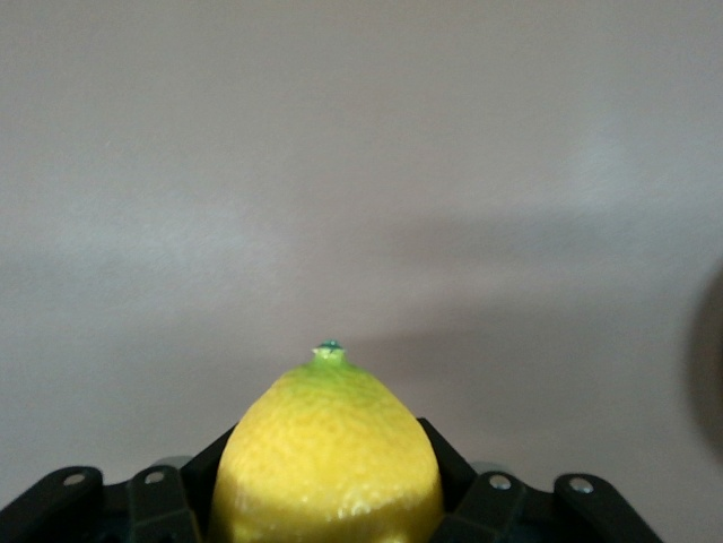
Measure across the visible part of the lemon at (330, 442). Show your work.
Physical size ≈ 5.3 cm
Opposite edges: (228, 442), (428, 442)
Apparent size = 428 − 228 = 200 px
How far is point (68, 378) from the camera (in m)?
0.28
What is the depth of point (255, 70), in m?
0.27
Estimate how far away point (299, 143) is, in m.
0.27
